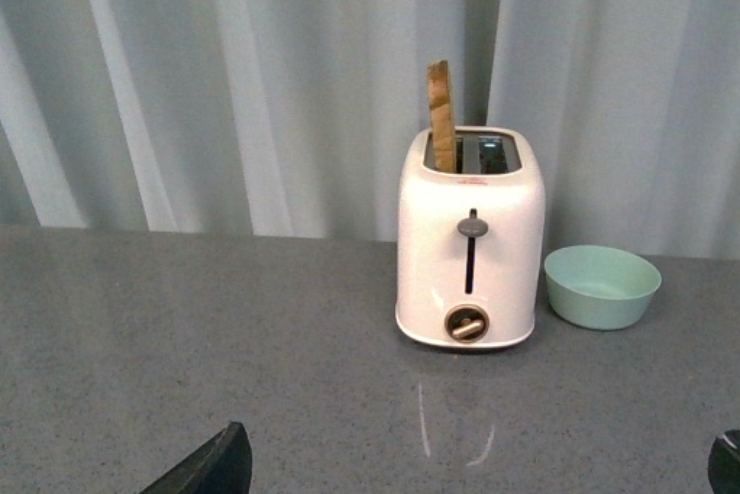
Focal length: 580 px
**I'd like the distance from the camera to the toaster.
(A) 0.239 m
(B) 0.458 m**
(B) 0.458 m

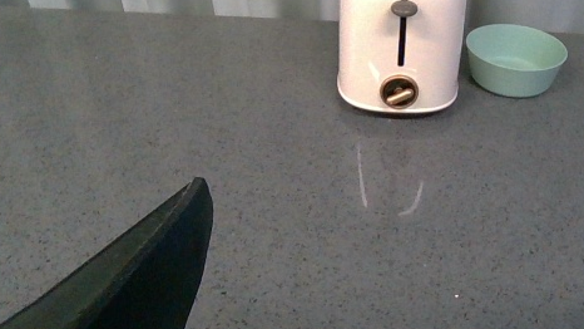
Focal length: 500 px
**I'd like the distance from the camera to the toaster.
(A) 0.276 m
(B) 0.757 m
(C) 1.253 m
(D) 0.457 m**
(D) 0.457 m

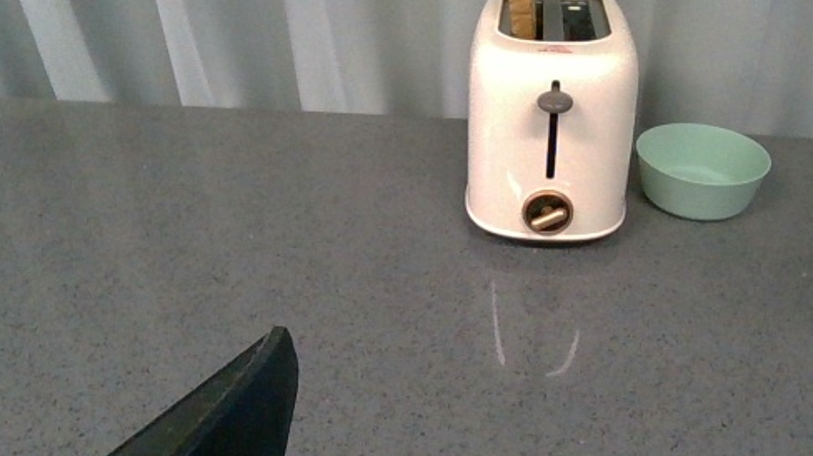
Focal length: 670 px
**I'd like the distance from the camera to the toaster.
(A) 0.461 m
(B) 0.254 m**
(A) 0.461 m

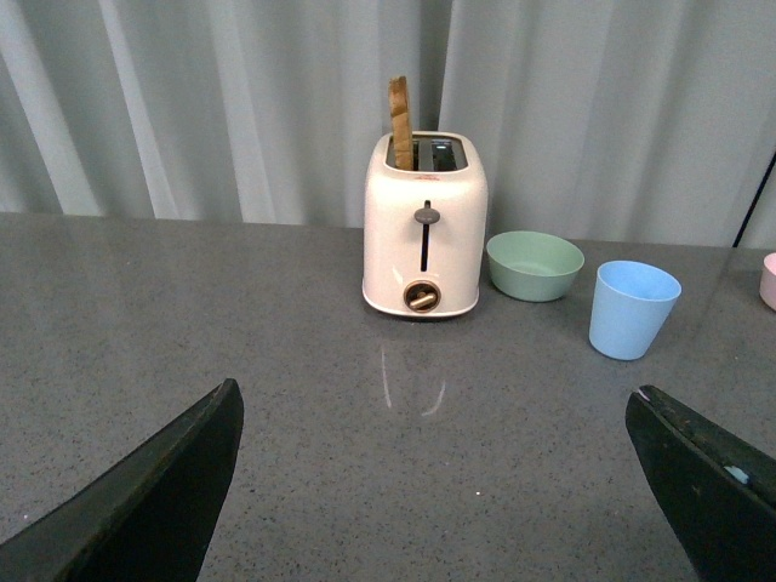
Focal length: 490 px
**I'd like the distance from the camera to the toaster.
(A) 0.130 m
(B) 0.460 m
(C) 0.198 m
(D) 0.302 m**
(B) 0.460 m

